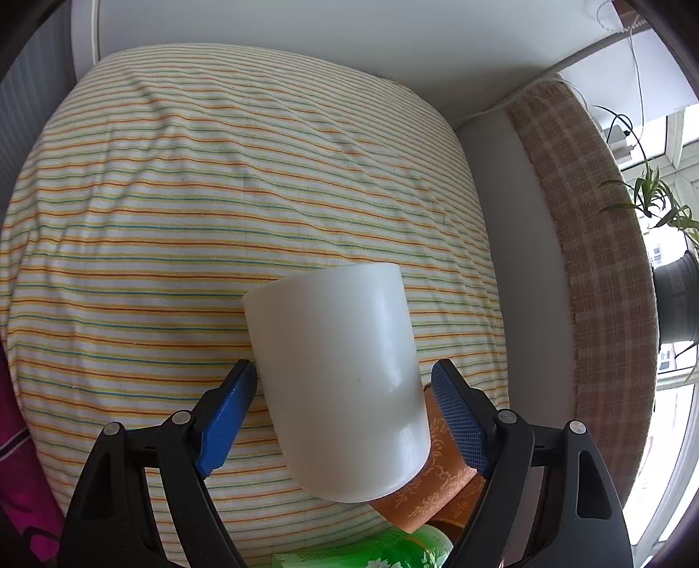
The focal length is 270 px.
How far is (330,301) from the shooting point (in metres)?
0.089

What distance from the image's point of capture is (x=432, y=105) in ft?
1.176

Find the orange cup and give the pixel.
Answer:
(433, 494)

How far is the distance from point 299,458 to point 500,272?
14.82 inches

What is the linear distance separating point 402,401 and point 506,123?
0.457 meters

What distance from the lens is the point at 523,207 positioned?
0.317 m

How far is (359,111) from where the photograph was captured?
8.42 inches

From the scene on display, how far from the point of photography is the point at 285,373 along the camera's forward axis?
0.092m

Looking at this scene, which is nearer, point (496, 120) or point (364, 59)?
point (364, 59)

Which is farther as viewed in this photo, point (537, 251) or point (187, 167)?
point (537, 251)

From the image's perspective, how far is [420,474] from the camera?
0.115m

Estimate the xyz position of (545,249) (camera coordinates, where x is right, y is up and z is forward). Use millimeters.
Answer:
(276, 57, 292)

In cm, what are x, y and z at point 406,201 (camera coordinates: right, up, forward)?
(5.3, 7.6, 21.5)

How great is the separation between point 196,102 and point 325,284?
0.178 meters

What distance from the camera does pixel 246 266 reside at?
5.66 inches

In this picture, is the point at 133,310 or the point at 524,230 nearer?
the point at 133,310

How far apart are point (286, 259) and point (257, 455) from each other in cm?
11.6

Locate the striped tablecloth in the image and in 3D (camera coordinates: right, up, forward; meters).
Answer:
[175, 219], at (-0.096, 0.041, 0.127)

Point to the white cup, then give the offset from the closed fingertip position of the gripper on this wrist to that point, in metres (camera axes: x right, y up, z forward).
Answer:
(341, 380), offset (-0.002, 0.006, -0.042)

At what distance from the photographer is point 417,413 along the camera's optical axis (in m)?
0.098
